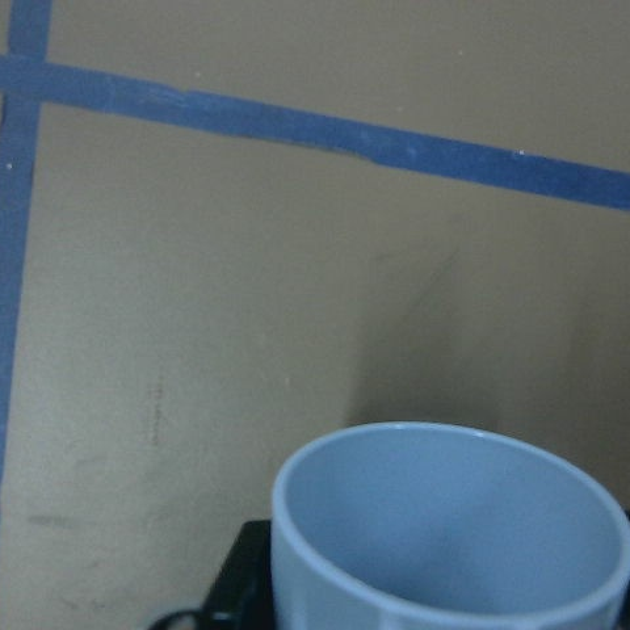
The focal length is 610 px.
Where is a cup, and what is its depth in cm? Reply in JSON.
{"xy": [412, 525], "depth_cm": 16.2}
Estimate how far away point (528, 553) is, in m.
0.15
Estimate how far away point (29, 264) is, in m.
0.16
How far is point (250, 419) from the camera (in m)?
0.17
